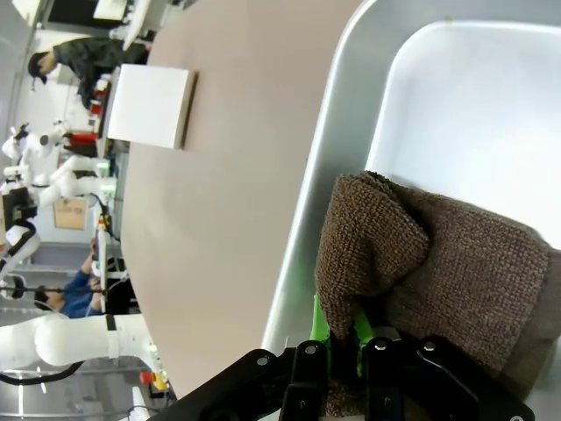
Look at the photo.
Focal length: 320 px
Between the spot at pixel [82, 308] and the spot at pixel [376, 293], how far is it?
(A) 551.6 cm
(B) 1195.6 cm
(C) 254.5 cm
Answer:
C
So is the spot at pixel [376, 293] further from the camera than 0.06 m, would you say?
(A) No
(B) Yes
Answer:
B
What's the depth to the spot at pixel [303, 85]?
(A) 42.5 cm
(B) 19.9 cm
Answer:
B
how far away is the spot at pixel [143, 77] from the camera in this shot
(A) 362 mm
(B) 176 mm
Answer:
A
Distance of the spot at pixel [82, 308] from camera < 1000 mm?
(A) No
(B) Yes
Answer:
A
